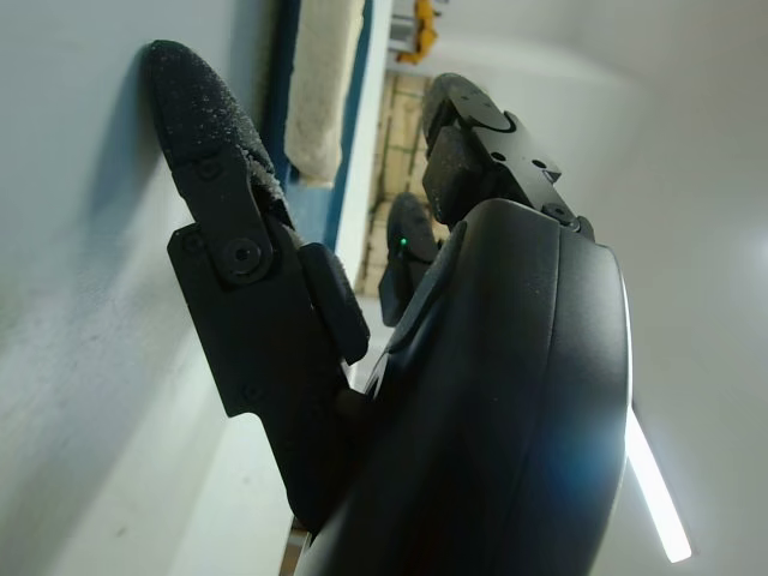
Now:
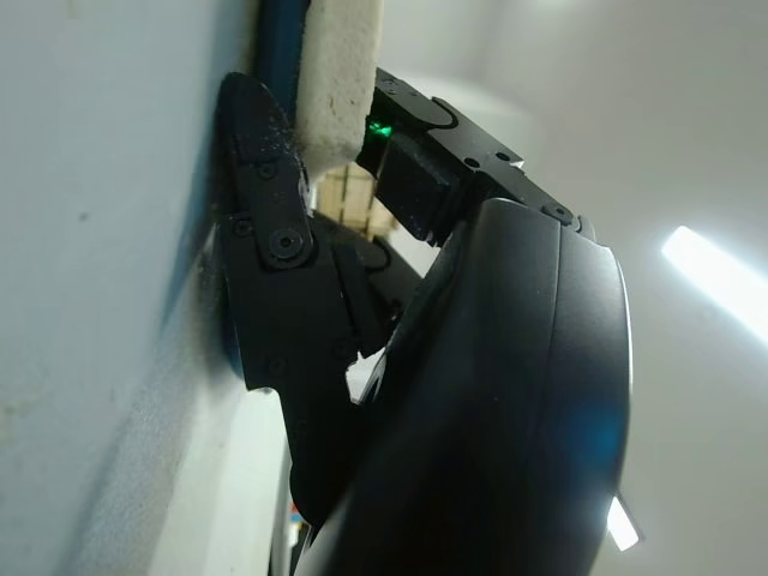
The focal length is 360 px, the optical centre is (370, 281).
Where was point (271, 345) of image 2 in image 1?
moved
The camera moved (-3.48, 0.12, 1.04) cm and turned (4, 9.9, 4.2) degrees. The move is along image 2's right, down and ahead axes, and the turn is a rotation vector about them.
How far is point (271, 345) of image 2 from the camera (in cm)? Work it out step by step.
Match in image 1: it moved, so can't triangulate
Estimated depth ≈ 7.3 cm
